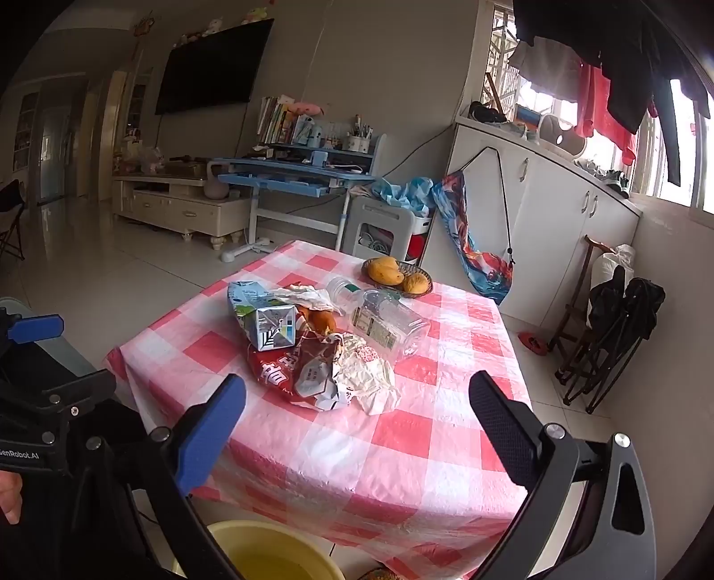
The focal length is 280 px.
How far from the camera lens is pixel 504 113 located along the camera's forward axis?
4.002ft

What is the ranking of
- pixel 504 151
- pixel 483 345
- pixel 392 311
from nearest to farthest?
pixel 392 311 < pixel 483 345 < pixel 504 151

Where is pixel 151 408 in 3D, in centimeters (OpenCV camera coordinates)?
(-23.8, 12.6, 23.5)

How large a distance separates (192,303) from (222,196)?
1.39 metres

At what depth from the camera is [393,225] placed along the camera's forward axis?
125.0 cm

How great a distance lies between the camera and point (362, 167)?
136.1cm

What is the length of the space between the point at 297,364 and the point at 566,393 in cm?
131.8

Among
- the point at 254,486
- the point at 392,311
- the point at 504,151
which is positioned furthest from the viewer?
the point at 504,151

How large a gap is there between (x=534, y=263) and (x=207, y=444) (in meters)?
1.48

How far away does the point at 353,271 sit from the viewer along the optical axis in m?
0.55

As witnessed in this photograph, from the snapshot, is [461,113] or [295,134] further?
[295,134]

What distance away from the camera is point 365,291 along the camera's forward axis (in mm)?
369

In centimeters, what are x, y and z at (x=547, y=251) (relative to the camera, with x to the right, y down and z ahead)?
(96.9, -24.8, 113.3)

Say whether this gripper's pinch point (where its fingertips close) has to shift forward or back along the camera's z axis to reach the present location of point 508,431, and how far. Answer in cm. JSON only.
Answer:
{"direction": "back", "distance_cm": 5.5}

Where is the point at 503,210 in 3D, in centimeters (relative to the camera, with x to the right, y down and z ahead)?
(69.9, -42.5, 112.5)

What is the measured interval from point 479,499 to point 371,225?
4.148 ft

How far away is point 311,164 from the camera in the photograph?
3.813 ft

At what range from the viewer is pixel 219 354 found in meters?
0.28

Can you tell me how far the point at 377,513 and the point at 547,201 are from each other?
1413mm

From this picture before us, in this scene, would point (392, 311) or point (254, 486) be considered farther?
point (392, 311)

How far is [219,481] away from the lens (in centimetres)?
27.6

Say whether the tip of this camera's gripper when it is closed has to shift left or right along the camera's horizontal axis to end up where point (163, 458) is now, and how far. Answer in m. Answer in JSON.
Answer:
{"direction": "left", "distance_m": 0.054}

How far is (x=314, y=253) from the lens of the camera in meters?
0.59

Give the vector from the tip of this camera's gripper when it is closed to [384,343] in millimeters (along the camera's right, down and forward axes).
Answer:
(33, 16, 201)

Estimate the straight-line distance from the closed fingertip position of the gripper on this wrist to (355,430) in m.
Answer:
0.13

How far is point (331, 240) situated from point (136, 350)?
1467 mm
